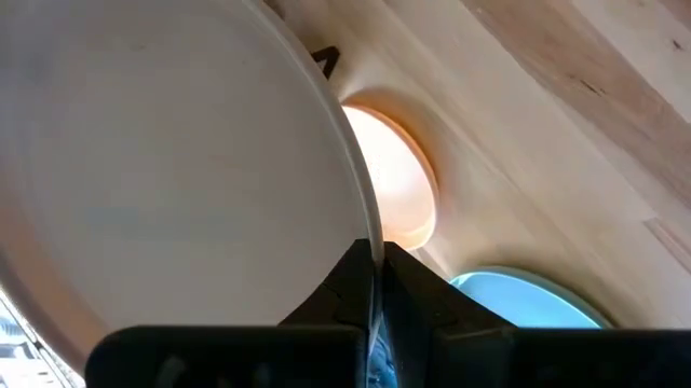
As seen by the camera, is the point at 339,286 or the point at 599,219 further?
the point at 599,219

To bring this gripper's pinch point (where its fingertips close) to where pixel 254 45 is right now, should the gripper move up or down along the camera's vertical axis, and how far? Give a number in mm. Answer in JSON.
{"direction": "up", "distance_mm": 67}

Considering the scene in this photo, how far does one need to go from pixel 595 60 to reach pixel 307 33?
0.263 meters

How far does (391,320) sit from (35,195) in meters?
0.170

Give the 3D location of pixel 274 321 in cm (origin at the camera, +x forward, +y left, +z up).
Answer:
(14.2, 3.0, -5.1)

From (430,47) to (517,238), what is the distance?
18.5 centimetres

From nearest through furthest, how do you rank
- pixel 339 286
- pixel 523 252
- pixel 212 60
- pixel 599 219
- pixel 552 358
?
1. pixel 552 358
2. pixel 339 286
3. pixel 212 60
4. pixel 599 219
5. pixel 523 252

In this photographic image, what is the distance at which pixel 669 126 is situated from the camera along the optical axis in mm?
200

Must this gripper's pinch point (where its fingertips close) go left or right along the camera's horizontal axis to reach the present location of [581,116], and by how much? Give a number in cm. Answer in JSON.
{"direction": "right", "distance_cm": 14.4}

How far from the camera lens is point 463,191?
0.333 m

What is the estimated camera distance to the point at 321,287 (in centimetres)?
7.4

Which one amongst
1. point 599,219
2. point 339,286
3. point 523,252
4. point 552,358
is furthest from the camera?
point 523,252

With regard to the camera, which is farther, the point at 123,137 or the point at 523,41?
the point at 523,41

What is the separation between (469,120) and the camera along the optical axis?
28.9 centimetres

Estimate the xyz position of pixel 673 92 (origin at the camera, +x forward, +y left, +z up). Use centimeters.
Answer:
(19.2, -18.0, 5.8)

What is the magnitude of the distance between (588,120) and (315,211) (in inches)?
8.20

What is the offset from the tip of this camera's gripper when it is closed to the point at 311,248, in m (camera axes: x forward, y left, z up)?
(0.015, 0.023, 0.001)

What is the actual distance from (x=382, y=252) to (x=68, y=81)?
0.140 m

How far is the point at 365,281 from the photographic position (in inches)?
3.02

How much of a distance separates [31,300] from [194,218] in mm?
97

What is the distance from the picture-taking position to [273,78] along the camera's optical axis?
108 millimetres

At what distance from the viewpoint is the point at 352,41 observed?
329mm

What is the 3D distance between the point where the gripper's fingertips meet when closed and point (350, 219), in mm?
15

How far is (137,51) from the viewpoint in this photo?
0.126m

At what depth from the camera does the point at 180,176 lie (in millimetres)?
139

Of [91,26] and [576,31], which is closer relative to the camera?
[91,26]

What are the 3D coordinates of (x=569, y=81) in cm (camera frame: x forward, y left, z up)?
(22.3, -14.3, 7.5)
